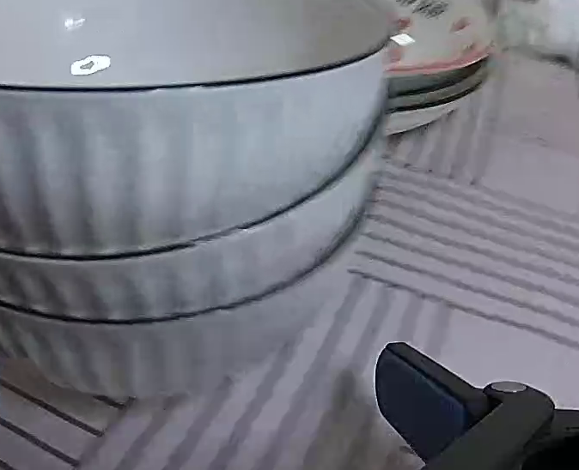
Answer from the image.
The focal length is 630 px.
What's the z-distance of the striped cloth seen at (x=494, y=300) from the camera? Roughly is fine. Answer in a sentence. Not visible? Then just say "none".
That's 21 cm.

